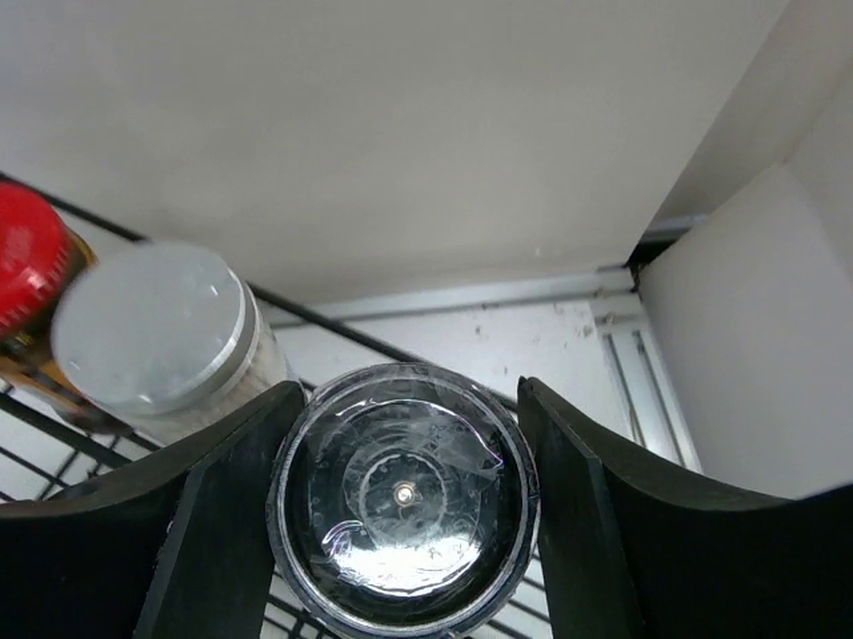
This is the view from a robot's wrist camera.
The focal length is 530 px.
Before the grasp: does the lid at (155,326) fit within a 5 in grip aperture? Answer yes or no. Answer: yes
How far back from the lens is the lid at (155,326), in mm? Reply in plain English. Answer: The distance between the lens and the lid at (155,326) is 157 mm.
